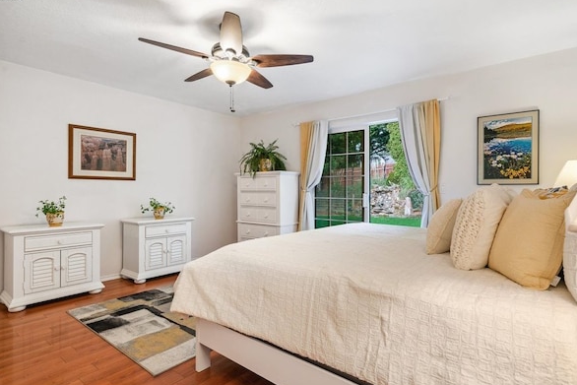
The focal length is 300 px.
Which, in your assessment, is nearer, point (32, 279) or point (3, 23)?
point (3, 23)

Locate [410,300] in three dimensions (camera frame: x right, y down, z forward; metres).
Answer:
(0.45, 0.40, 1.09)

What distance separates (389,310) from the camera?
3.66 feet

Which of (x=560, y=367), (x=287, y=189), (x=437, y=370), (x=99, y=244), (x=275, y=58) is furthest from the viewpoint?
(x=287, y=189)

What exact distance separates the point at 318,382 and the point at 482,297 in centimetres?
80

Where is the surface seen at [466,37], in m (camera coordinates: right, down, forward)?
(1.53, -1.33, 2.53)

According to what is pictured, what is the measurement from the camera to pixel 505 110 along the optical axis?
2957 millimetres

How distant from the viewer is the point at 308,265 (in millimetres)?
1480

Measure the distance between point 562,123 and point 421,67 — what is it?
1386 mm

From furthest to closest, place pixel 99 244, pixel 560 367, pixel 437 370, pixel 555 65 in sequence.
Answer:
pixel 99 244 → pixel 555 65 → pixel 437 370 → pixel 560 367

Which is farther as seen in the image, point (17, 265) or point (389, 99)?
point (389, 99)

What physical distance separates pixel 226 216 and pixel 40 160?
2647 mm

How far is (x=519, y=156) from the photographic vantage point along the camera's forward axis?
2884 millimetres

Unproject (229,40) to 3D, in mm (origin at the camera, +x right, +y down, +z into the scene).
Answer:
(-429, -1115, 2208)

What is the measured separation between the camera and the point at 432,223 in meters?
1.73

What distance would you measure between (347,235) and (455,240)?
1.08 metres

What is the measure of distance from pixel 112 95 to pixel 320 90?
2692 mm

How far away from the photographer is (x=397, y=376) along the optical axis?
3.46 ft

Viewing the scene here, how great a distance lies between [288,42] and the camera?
2.66m

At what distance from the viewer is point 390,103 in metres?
3.73

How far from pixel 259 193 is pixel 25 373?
10.2 feet

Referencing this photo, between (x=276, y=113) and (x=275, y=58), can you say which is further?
(x=276, y=113)

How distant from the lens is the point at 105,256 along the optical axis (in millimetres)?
3836
